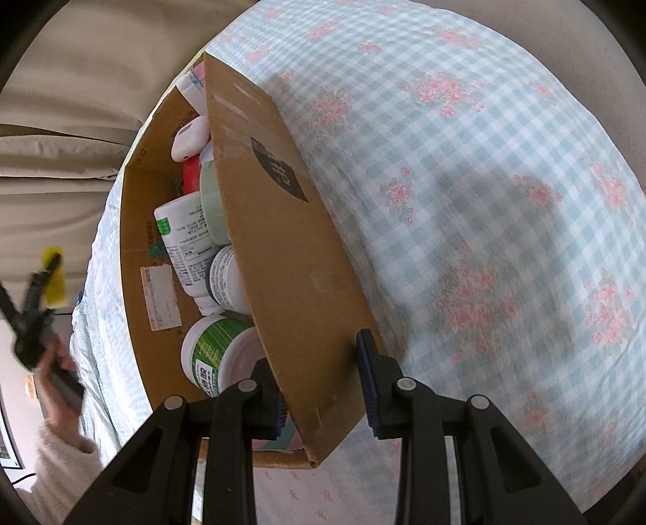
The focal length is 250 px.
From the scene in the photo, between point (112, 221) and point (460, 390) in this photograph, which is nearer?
point (460, 390)

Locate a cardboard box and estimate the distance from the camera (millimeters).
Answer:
[291, 258], 128 millimeters

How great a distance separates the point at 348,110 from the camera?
192 mm

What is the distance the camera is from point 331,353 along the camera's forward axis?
123 millimetres

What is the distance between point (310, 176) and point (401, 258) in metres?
0.108

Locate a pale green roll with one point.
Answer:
(212, 201)

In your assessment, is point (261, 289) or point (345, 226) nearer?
point (261, 289)

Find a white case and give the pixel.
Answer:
(189,139)

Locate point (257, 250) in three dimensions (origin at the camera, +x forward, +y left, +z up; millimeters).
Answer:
(109, 29, 12)

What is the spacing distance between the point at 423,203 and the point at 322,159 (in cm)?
9.7

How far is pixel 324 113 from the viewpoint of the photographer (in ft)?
0.671

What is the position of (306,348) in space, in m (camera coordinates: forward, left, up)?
(0.109, 0.007, -0.033)

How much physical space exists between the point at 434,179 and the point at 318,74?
0.192m

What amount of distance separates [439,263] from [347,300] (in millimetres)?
67

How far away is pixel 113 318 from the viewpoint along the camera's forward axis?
1.812ft

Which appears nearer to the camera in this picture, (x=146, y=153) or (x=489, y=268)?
(x=489, y=268)

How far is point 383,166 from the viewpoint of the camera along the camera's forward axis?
0.571 feet

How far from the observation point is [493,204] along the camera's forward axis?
13.6 centimetres

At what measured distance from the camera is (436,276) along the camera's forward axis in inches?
6.02

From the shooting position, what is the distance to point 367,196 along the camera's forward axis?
18.0cm

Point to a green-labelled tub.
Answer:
(210, 351)
